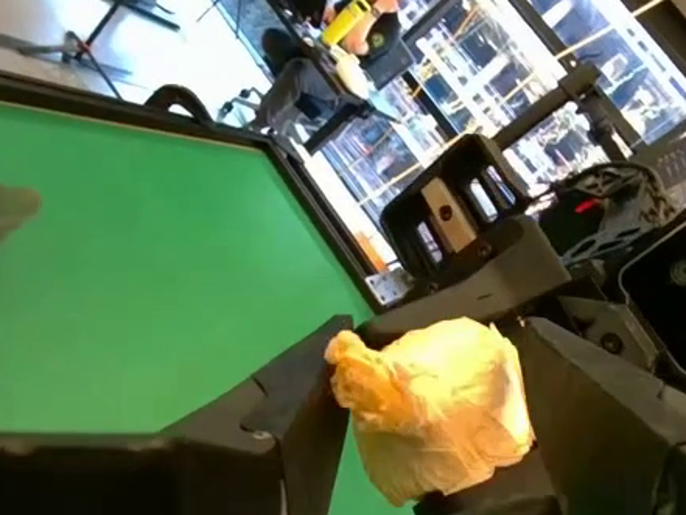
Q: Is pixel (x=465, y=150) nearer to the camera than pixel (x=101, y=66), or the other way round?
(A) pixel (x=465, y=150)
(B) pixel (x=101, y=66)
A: (A)
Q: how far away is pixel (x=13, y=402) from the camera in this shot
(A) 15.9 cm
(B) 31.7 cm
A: (B)
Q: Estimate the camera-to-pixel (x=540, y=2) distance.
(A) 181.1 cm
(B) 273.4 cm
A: (B)
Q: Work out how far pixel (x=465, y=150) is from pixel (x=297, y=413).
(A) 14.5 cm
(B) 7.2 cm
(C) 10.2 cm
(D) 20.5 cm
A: (A)
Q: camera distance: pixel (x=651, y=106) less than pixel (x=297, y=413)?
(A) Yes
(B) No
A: (B)
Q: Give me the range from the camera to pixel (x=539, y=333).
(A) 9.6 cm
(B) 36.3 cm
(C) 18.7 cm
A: (A)
